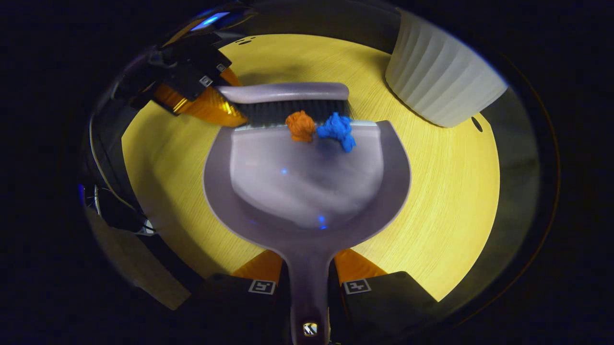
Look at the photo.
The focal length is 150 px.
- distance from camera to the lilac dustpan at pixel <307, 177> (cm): 17.4
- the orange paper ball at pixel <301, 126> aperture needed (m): 0.030
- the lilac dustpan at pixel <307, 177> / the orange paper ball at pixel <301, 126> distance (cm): 6.5
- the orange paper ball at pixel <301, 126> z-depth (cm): 15.7
